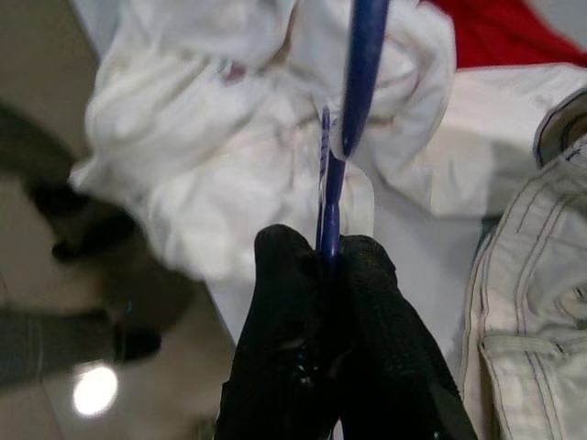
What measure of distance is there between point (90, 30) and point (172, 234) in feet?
0.527

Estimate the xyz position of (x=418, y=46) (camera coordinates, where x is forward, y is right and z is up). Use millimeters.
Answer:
(232, 79, 108)

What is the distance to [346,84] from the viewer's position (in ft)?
0.202

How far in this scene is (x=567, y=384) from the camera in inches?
9.56

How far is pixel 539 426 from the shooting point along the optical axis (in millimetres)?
229

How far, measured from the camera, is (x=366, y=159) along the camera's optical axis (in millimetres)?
292

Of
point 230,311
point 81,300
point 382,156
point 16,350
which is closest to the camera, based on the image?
point 230,311

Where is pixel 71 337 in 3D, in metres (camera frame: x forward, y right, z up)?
(0.452, -0.269, -0.145)

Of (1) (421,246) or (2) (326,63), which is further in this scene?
(1) (421,246)

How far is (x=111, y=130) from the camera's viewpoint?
0.794 feet

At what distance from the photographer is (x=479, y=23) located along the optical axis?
0.378 meters

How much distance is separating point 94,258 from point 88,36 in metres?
0.732

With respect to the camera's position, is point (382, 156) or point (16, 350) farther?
point (16, 350)

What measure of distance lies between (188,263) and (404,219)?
6.58 inches

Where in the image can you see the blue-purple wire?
(354, 83)

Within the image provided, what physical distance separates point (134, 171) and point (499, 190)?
0.960 ft

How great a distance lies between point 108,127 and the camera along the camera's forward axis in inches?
9.53

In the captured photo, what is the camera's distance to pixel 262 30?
26.1 cm
